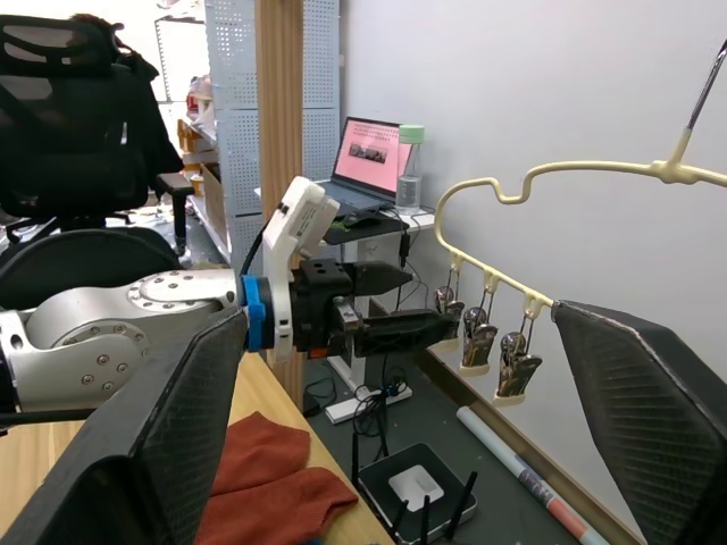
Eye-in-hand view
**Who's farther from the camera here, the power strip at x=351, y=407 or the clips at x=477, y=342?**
The power strip, by depth.

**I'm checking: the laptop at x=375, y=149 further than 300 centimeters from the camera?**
No.

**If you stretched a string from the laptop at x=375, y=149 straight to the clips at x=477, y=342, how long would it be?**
I get 118.5 centimeters.

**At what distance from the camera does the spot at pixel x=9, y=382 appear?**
Close to 20.7 centimeters.

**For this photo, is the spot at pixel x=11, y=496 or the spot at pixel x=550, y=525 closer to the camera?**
It's the spot at pixel x=11, y=496.

